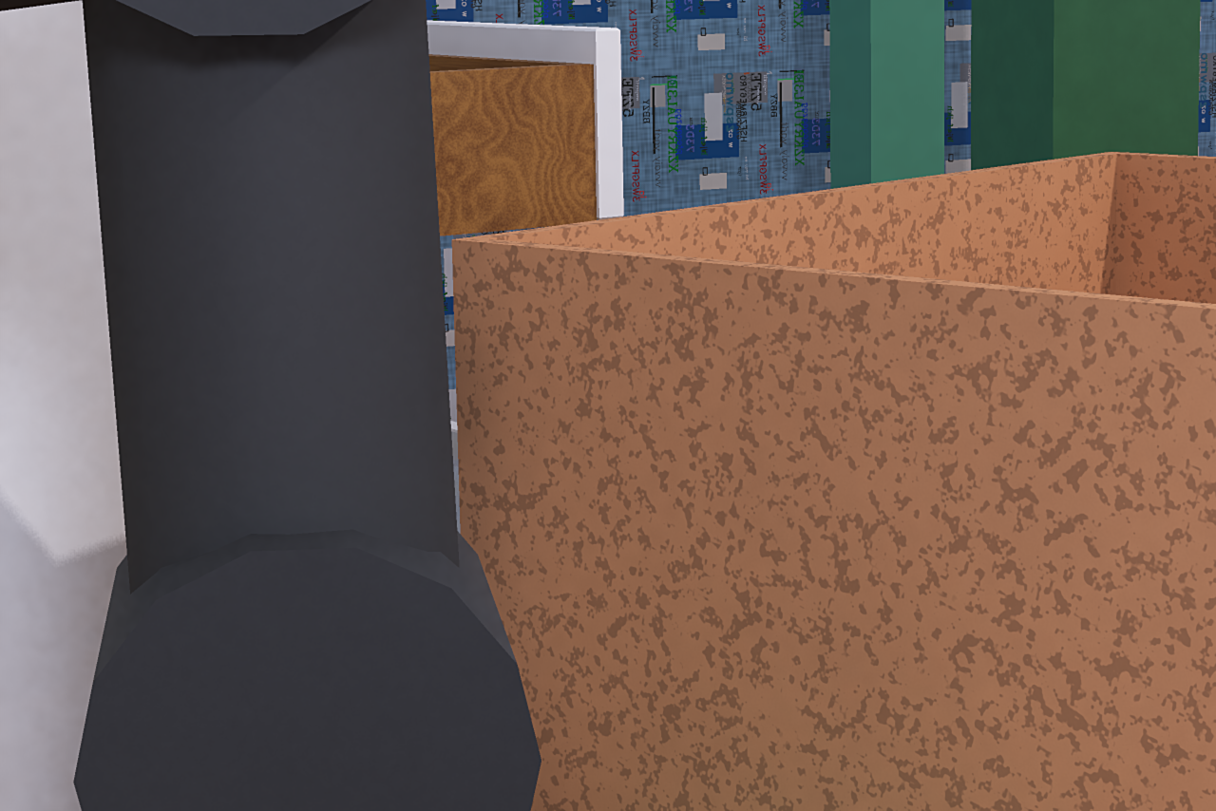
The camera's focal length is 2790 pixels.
### Is the camera more than 1000 mm away from the spot at pixel (x=143, y=719)? Format: JSON
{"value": false}

### Looking at this photo, what's the depth of the spot at pixel (x=982, y=217), in mm? Format: JSON
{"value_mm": 1142}

### Looking at this photo, what's the depth of the spot at pixel (x=0, y=643), in mm? Format: JSON
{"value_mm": 1012}

### Estimate the camera's range to the spot at pixel (x=616, y=578). Report lengths in mm. Format: JSON
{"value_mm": 904}

### How far does the camera sit from the spot at pixel (x=751, y=672), in mm? Format: JSON
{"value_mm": 869}

### Say how far the spot at pixel (x=616, y=578) is from the spot at pixel (x=287, y=746). Report lengths in mm. Format: JSON
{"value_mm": 271}

### What distance is the spot at pixel (x=287, y=746) from the camera at, in mm? Format: JSON
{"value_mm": 645}

### Estimate the camera's range to the spot at pixel (x=507, y=258). Report lengths in mm. Format: JSON
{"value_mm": 917}

